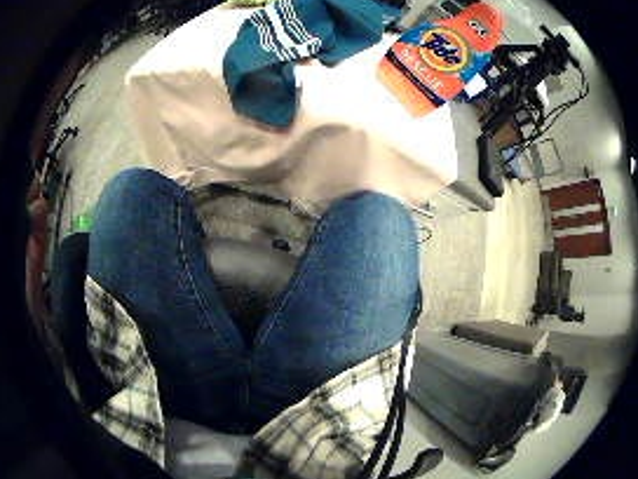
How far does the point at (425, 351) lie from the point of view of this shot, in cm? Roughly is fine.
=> 53 centimetres
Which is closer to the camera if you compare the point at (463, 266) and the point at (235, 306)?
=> The point at (235, 306)
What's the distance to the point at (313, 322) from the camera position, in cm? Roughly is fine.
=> 18 centimetres
